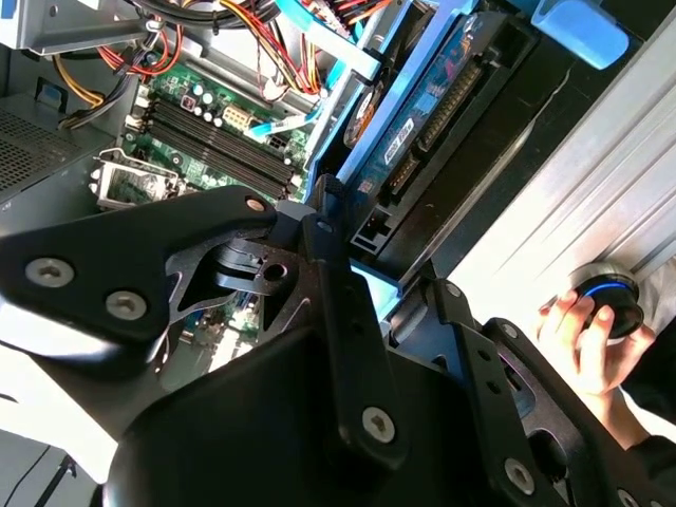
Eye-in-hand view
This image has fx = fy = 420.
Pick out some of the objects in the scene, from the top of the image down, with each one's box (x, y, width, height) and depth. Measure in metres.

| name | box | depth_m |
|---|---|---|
| green motherboard | [121, 64, 187, 137] | 0.348 |
| black RAM slot | [150, 100, 143, 83] | 0.367 |
| black RAM slot | [147, 124, 138, 75] | 0.376 |

